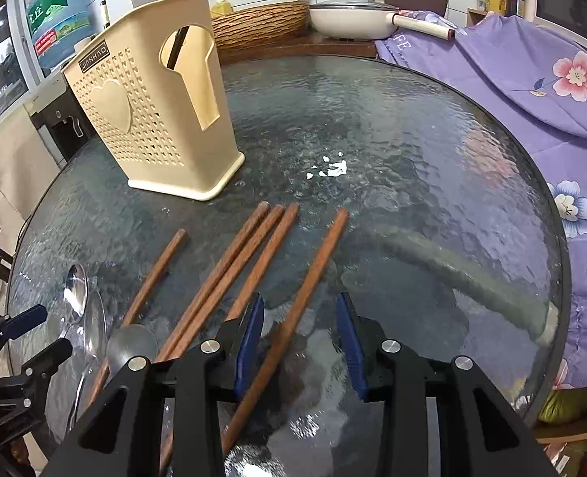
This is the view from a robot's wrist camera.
How far is the surface at (292, 358) from where the picture was taken?
1. 11.8 cm
2. 8.2 cm
3. 5.6 cm
Answer:
1
How far is the wicker basket at (258, 22) from where the picture was taken?
1. 53.9 cm
2. 107.4 cm
3. 427.2 cm
4. 214.2 cm
Answer:
1
How far is the surface at (477, 118) from where the picture was taken?
1. 24.2 cm
2. 11.6 cm
3. 50.5 cm
4. 105.4 cm
Answer:
1
How far is the surface at (434, 115) from where the picture was taken?
1. 24.7 cm
2. 47.5 cm
3. 12.8 cm
Answer:
1
How far is the surface at (304, 169) from where the picture was taken?
1. 12.5 cm
2. 20.4 cm
Answer:
2
How far is the surface at (432, 184) from where the picture was taken?
1. 33.6 cm
2. 17.7 cm
3. 4.9 cm
4. 9.4 cm
Answer:
2
Which one's nearer, the surface at (345, 175) or the surface at (337, 330)?
1. the surface at (345, 175)
2. the surface at (337, 330)
Answer:
2
How far is the wicker basket at (258, 22) from the surface at (434, 115)?
1. 136.2 cm
2. 288.9 cm
3. 64.2 cm
Answer:
3
